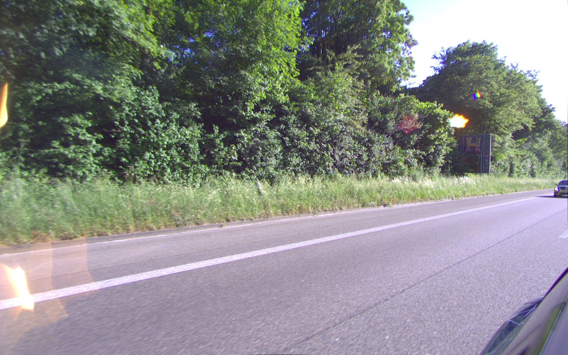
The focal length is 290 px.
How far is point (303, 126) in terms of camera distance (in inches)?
623

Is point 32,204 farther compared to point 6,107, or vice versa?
point 6,107

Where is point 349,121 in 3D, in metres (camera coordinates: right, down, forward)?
(4.38, -3.19, 18.61)

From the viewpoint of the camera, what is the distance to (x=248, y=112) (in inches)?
524

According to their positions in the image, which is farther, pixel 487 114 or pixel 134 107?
pixel 487 114

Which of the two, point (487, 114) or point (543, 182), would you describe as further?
point (543, 182)

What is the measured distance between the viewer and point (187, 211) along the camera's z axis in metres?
8.18

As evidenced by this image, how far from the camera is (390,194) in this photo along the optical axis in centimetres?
1485

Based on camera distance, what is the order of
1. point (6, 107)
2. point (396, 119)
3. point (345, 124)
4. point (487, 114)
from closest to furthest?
point (6, 107), point (345, 124), point (396, 119), point (487, 114)

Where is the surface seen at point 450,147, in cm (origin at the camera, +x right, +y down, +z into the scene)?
(1627, -244, 2807)

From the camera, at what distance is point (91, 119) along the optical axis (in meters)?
9.46

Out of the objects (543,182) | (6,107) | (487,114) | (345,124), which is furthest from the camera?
(543,182)

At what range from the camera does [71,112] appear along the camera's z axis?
949cm

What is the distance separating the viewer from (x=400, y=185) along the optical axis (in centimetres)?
1627

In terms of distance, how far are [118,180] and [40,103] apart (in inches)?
123

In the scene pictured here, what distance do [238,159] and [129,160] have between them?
4906 mm

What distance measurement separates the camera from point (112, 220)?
278 inches

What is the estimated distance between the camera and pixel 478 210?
12866mm

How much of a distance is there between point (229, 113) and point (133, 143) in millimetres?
5009

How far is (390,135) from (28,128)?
65.8ft

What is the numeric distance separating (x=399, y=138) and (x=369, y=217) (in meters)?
13.9

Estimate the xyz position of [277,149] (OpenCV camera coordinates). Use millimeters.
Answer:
(-126, -1174, 14409)

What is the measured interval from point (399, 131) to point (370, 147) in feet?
14.4
